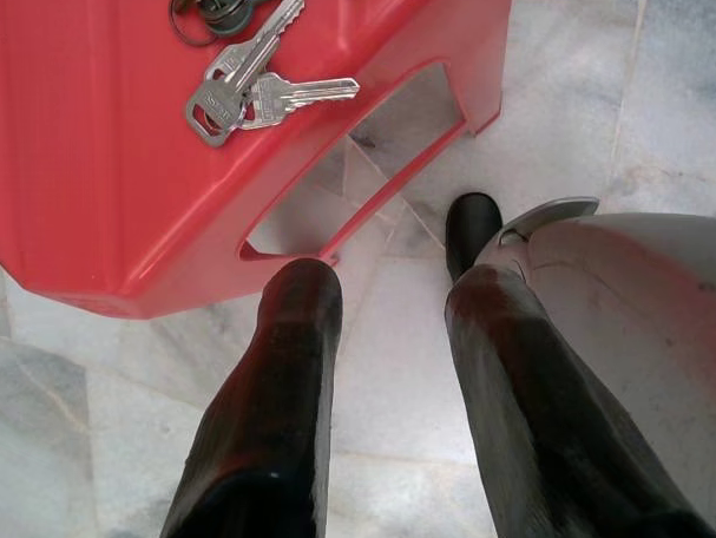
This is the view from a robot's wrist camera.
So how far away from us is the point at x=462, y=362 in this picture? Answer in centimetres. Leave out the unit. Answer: 9.4
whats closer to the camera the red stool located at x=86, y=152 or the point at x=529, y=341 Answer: point at x=529, y=341
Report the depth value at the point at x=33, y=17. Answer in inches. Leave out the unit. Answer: 7.5
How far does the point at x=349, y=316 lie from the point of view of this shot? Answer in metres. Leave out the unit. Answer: 0.658
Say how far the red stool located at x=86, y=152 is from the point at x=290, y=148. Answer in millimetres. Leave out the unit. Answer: 83
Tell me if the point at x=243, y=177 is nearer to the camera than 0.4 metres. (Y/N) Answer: Y
